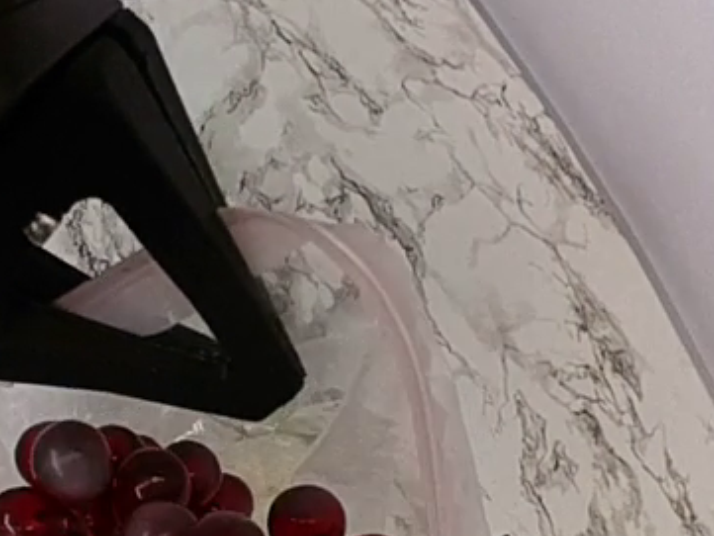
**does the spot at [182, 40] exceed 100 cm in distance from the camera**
Nope

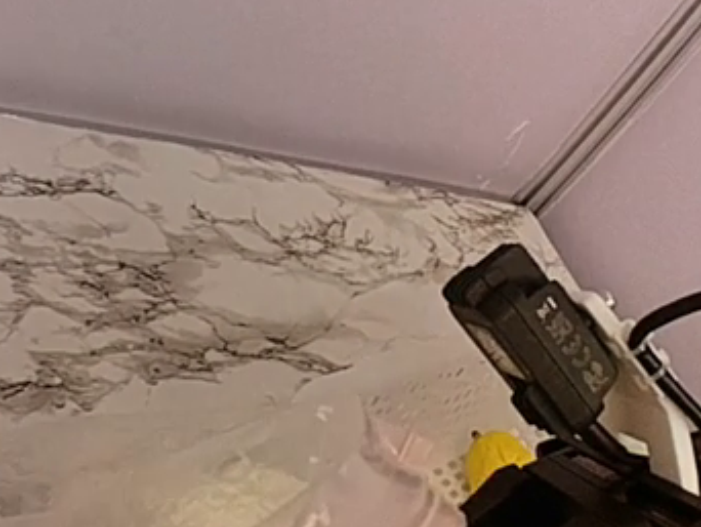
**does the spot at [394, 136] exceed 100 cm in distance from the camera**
Nope

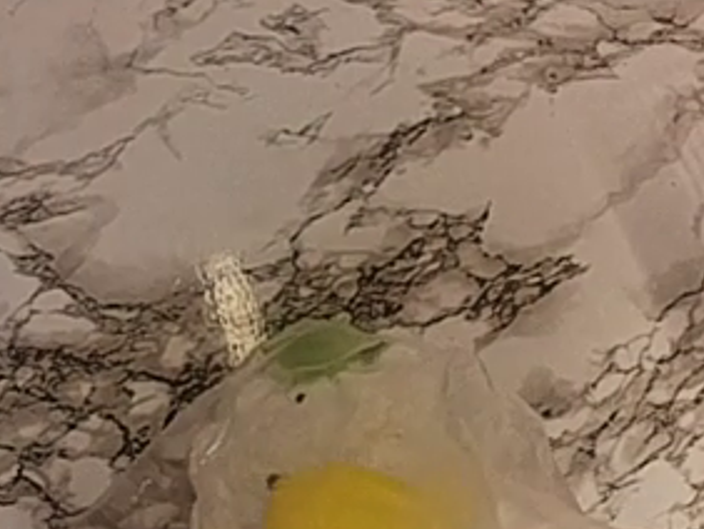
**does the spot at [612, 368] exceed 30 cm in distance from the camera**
Yep

